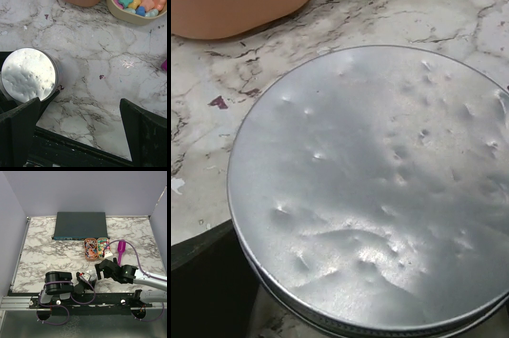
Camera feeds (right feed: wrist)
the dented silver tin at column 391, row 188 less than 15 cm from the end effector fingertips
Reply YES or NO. YES
